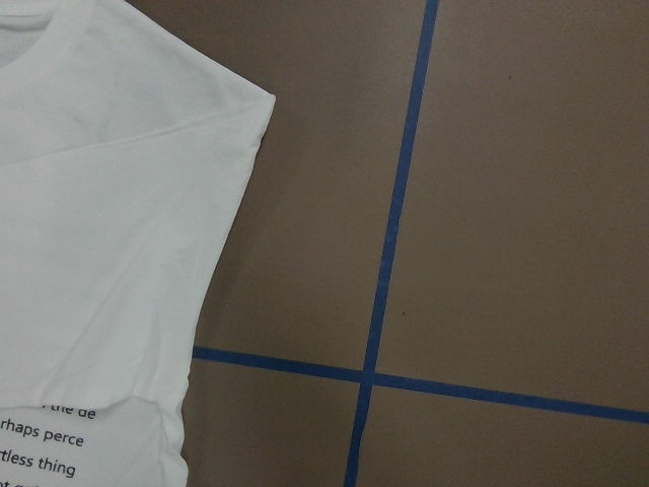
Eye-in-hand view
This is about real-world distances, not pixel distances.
### What is the Euclidean distance between pixel (79, 350) and pixel (561, 460)?
40.6 centimeters.

### What distance is pixel (35, 58) from the camera at?
37.4 centimeters.

### Report the point-to-point distance between pixel (553, 338) and pixel (595, 238).
9.1 centimeters.

### Is pixel (595, 238) less than 90 centimeters out from the lens? Reply YES or NO.
YES.

### Depth estimate for pixel (79, 350), please.
37.3 centimeters.

### Depth estimate for pixel (561, 460), please.
39.3 centimeters.

### From this vantage point, how far off is pixel (358, 462)?
38.5 centimeters.

### What is the distance between pixel (417, 309) and pixel (35, 58), measured point to point?
36.9 centimeters.

